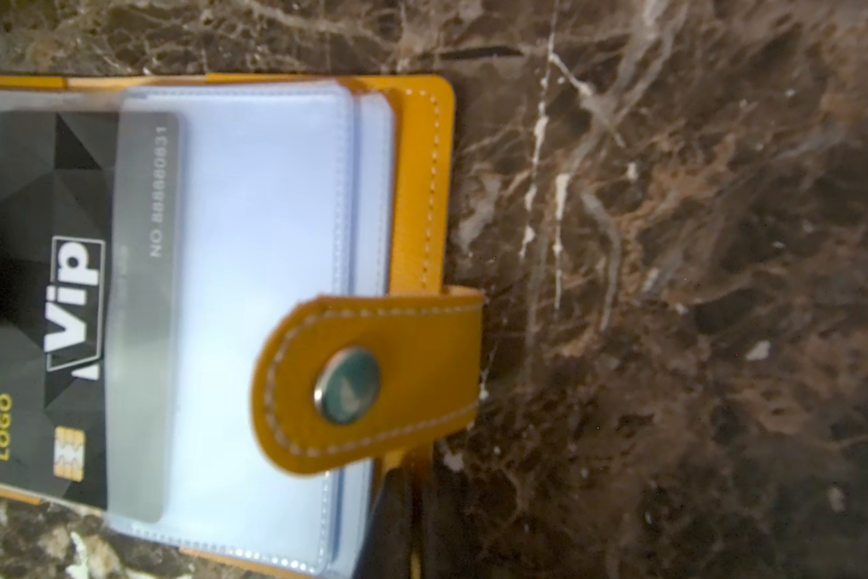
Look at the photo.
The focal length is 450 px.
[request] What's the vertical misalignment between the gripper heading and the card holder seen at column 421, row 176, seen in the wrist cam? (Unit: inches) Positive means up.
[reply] 2.2
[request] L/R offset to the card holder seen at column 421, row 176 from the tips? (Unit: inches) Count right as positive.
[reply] 0.1
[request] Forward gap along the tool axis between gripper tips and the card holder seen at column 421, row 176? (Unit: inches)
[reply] 1.0
